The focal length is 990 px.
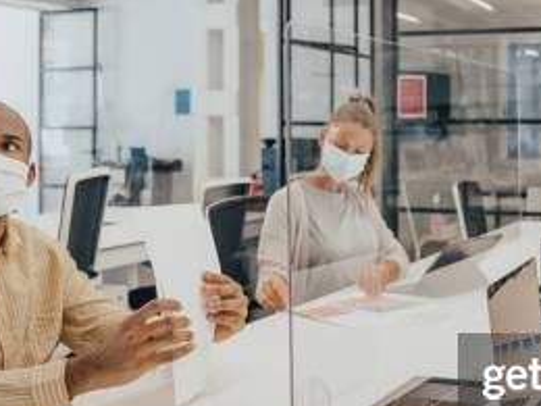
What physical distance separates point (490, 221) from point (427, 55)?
19.1 inches

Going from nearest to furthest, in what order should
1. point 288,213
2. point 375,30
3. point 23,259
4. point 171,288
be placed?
point 288,213 → point 171,288 → point 23,259 → point 375,30

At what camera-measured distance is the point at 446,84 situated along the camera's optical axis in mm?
1833

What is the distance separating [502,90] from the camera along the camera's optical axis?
2.33 m

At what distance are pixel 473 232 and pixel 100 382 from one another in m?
0.79

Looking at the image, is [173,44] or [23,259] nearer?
[23,259]

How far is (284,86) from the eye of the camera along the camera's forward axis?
131 centimetres

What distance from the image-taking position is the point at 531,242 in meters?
2.76

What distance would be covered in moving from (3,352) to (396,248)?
2.47ft

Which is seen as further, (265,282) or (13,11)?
(13,11)

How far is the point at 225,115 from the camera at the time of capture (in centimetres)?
828

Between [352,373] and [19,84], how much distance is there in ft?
33.5

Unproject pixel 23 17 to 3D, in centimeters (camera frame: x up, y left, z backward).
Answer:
(203, 270, -1129)

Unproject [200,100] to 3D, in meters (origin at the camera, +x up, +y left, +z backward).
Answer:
(0.84, 0.57, -8.35)

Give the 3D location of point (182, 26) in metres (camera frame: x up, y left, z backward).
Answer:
(1.82, 0.90, -10.46)

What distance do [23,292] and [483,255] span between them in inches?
35.7

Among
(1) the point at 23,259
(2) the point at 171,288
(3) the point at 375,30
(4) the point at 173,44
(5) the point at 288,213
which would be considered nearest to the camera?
(5) the point at 288,213

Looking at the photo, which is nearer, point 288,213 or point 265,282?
point 288,213

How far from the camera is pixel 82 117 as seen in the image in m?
11.1

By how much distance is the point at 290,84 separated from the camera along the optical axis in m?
1.29

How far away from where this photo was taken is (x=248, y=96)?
841 cm

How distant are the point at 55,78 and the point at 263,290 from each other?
9.85 meters

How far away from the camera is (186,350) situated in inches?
67.4
